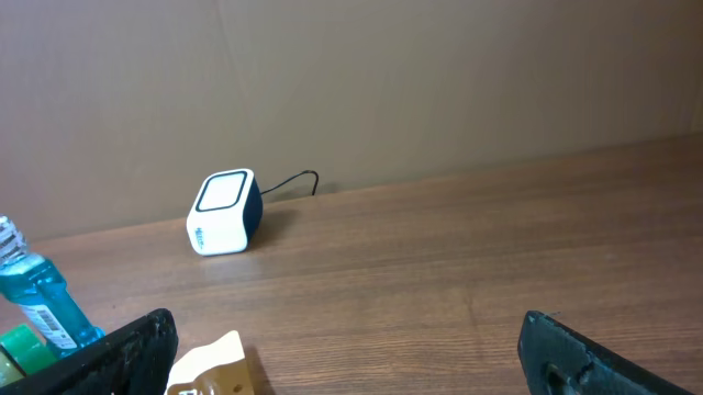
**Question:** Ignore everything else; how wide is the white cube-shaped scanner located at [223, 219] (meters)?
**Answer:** 0.108

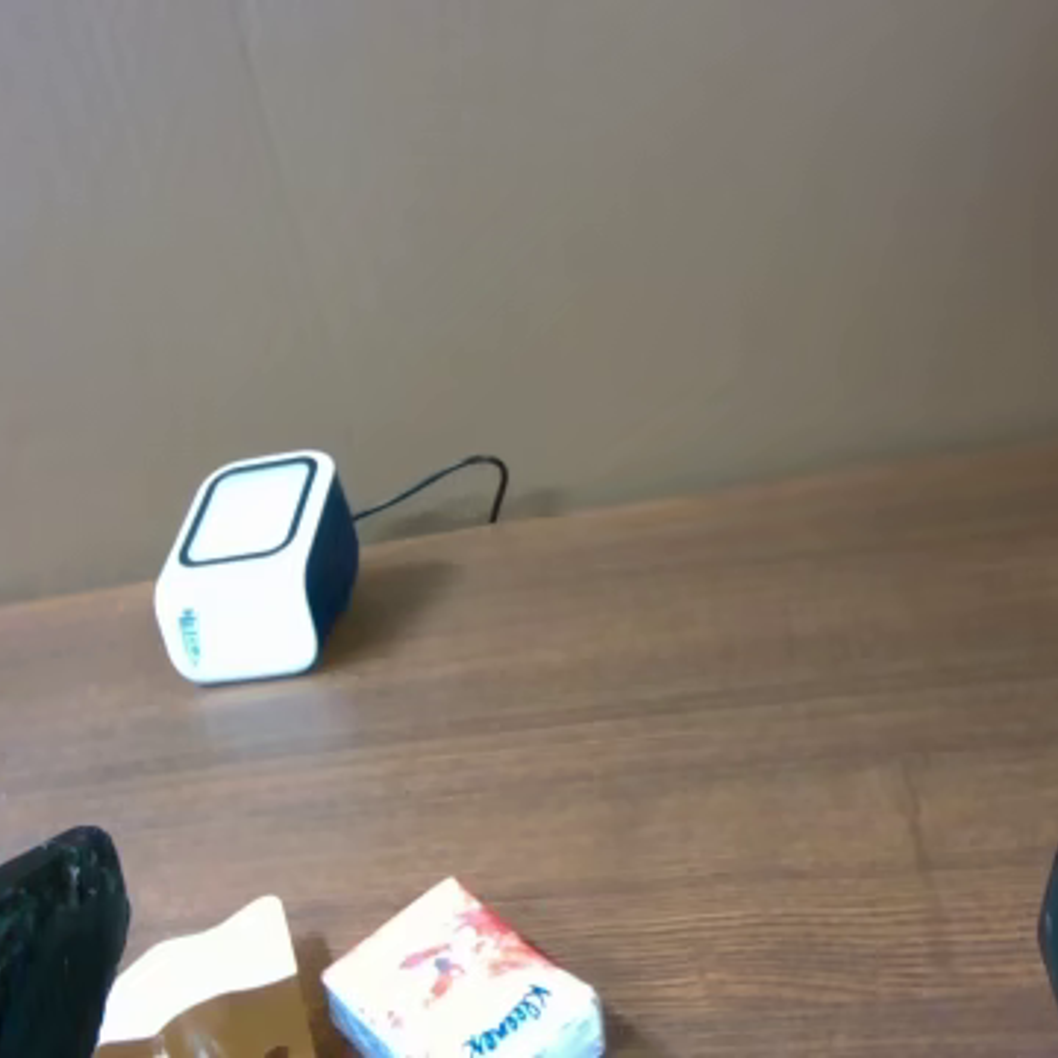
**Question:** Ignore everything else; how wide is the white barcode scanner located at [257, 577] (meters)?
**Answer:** 0.107

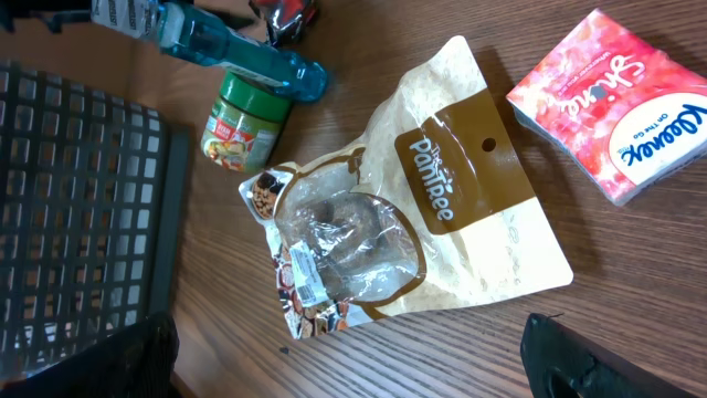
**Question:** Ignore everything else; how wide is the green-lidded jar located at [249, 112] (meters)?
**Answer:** 0.063

